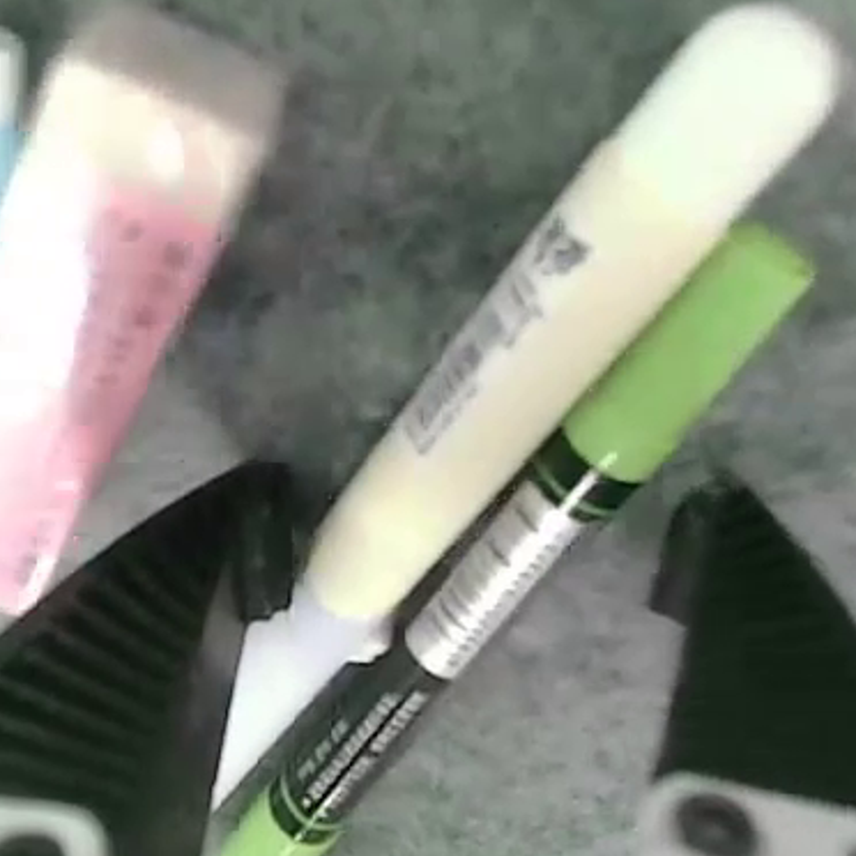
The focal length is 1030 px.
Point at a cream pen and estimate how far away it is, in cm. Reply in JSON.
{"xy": [744, 95], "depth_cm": 8.3}
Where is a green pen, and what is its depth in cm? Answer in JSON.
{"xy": [631, 419], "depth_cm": 10.4}
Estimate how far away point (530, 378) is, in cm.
9.9
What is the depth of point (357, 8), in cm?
8.3
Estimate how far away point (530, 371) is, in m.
0.099
